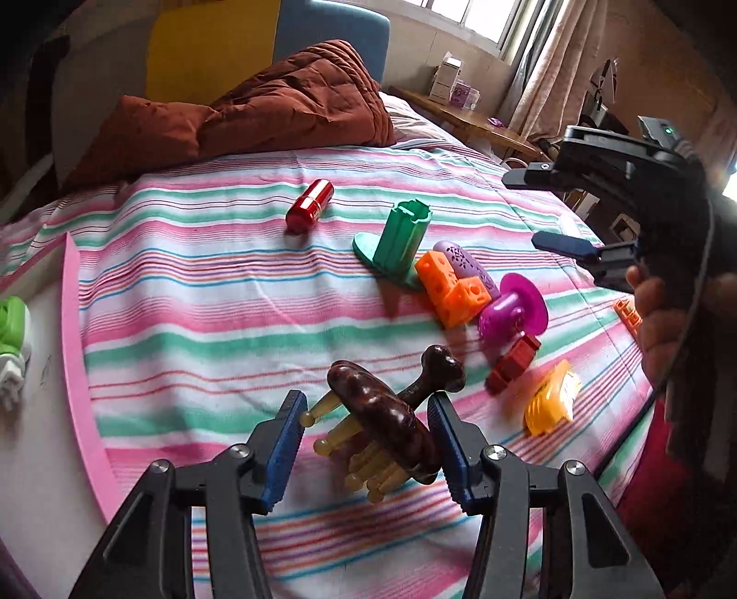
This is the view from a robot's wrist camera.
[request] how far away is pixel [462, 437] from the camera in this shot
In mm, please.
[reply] 81
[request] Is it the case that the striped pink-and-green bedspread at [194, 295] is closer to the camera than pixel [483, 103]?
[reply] Yes.
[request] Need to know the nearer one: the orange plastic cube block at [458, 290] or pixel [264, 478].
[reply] pixel [264, 478]
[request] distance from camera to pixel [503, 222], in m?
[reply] 0.344
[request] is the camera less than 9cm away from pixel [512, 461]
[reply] Yes.
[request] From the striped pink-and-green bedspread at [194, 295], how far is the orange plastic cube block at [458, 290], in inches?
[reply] 7.0
